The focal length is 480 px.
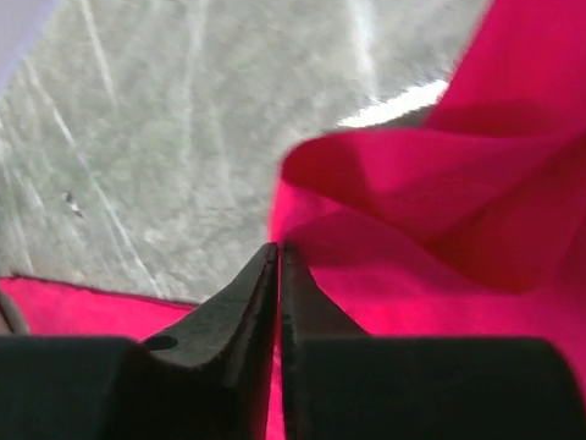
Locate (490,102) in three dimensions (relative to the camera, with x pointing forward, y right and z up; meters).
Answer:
(0.110, 0.046, 0.028)

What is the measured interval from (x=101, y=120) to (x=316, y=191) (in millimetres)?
156

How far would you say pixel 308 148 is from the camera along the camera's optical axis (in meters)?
0.146

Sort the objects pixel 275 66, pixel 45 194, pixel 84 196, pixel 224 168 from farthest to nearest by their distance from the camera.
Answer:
pixel 45 194
pixel 84 196
pixel 224 168
pixel 275 66

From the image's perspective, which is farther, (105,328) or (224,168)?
(105,328)

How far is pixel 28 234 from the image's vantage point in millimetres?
400

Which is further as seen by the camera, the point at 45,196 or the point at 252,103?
the point at 45,196

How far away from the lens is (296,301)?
0.319 feet

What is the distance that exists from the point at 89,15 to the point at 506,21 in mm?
189

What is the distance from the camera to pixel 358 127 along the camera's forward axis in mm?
147

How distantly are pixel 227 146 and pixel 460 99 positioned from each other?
0.331 feet

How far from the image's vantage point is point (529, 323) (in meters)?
0.131

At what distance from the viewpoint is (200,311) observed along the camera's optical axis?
0.093 m

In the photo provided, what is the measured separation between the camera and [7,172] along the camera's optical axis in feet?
1.231

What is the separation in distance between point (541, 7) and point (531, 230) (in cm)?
5.1

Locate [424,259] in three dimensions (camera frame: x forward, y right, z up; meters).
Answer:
(0.134, 0.036, -0.011)

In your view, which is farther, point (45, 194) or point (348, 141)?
point (45, 194)

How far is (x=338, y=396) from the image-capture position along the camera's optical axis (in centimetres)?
3.2

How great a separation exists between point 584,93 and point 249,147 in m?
0.116

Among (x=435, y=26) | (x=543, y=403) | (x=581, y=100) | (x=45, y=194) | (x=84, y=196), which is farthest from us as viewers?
(x=45, y=194)

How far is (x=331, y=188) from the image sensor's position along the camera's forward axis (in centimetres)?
14.1

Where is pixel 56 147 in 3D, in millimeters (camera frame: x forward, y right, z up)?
(297, -147, 45)

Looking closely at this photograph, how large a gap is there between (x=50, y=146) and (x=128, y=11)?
14.2 centimetres
